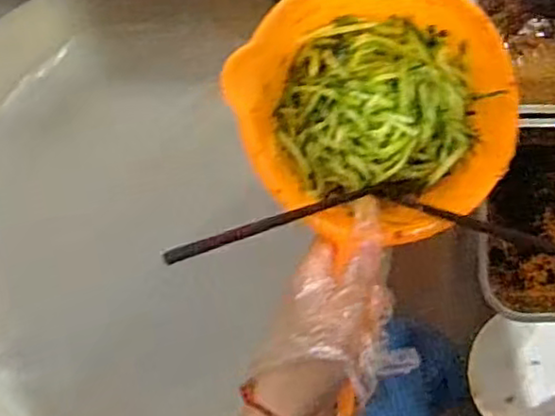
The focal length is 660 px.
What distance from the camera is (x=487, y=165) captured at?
43.5 centimetres

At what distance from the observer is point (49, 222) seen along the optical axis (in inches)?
27.22

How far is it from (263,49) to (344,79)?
6.7cm

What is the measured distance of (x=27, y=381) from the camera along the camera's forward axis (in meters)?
0.691

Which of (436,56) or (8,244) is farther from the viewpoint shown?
(8,244)

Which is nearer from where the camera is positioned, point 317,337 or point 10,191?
point 317,337

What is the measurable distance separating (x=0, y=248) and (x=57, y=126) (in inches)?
4.81

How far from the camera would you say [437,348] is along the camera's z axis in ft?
1.973

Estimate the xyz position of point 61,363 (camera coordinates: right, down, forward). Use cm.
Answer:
(-19.2, 14.1, 69.6)

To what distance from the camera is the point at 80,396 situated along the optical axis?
0.699m

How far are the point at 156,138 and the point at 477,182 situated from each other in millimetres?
358

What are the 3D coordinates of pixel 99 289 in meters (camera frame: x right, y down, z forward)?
(-0.163, 0.074, 0.700)

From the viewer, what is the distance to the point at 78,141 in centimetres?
68.6

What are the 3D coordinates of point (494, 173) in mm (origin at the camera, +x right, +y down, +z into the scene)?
(146, -23, 428)

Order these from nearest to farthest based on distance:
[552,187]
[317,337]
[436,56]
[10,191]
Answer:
[317,337]
[436,56]
[552,187]
[10,191]

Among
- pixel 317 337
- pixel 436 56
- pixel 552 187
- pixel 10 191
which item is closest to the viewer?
pixel 317 337

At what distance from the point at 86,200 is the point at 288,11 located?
1.123ft

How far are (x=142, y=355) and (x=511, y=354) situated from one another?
35.6 centimetres

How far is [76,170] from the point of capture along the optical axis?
68.9 cm

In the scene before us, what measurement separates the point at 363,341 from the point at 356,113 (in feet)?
0.520

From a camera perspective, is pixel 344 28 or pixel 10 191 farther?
pixel 10 191

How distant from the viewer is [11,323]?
2.276ft

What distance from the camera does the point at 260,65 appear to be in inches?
17.40
